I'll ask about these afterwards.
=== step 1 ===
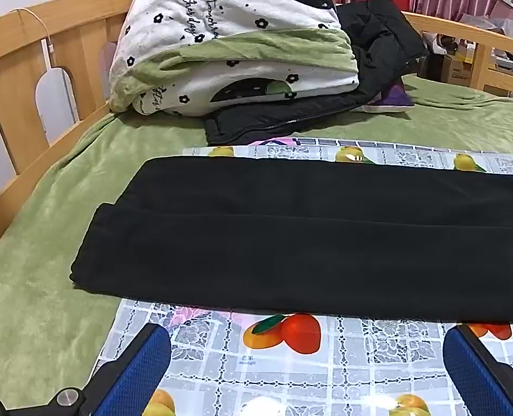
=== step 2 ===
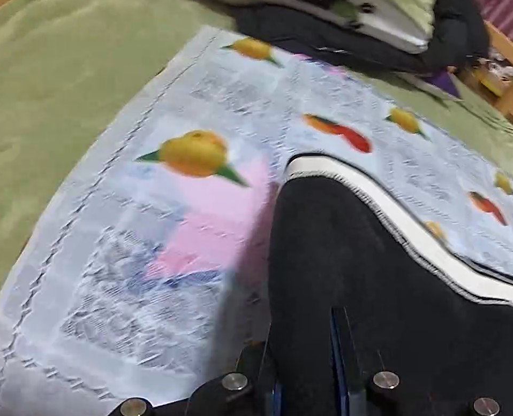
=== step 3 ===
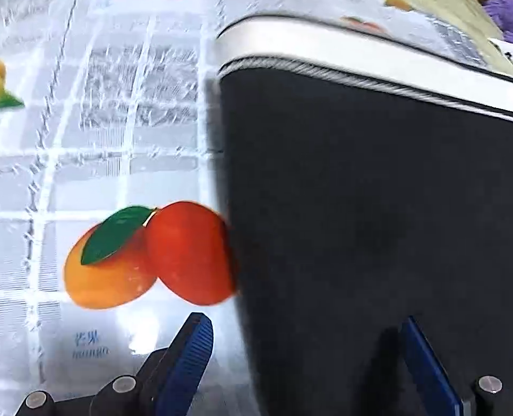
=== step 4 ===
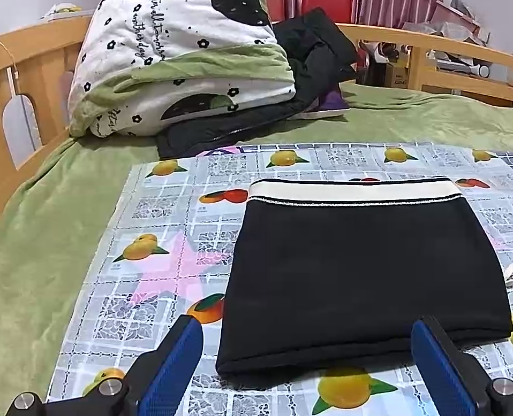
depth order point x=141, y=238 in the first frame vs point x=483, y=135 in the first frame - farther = point x=483, y=135 in the first frame
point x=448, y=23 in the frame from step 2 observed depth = 571 millimeters
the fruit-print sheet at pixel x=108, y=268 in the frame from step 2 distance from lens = 170 millimeters
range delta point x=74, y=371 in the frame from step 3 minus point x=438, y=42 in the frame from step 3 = -282 millimeters
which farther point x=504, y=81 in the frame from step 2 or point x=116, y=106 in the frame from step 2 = point x=504, y=81 in the frame from step 2
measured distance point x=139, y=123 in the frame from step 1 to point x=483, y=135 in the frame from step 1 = 903 millimeters
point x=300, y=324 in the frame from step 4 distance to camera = 300 millimeters
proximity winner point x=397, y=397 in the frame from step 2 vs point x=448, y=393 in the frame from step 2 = point x=397, y=397 in the frame from step 2
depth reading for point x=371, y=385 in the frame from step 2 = 66 millimeters
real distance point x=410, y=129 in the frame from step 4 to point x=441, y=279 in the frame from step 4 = 611 millimeters
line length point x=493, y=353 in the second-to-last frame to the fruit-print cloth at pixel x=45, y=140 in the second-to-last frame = 263 millimeters
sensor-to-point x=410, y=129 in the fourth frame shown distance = 816 millimeters
